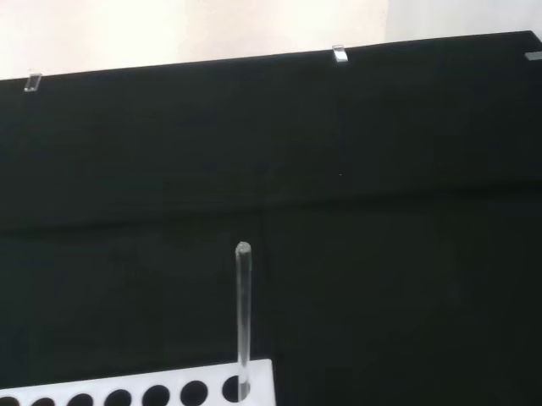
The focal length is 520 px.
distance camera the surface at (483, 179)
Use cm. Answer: 65.2 cm
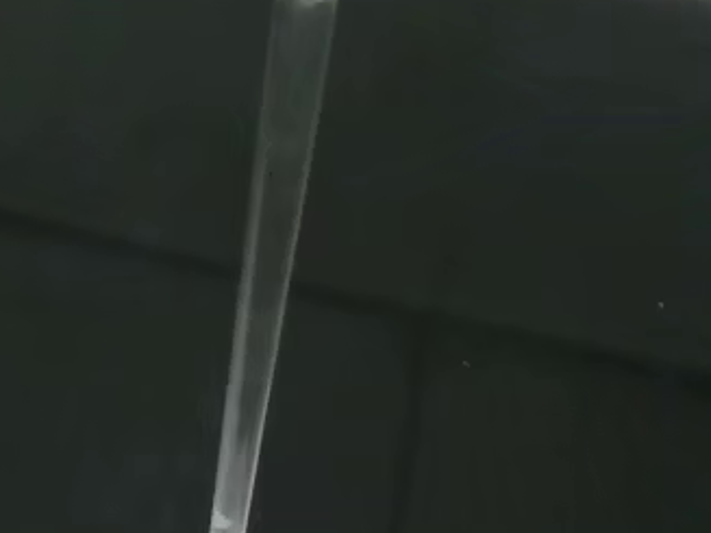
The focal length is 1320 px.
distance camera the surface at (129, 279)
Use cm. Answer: 57.8 cm
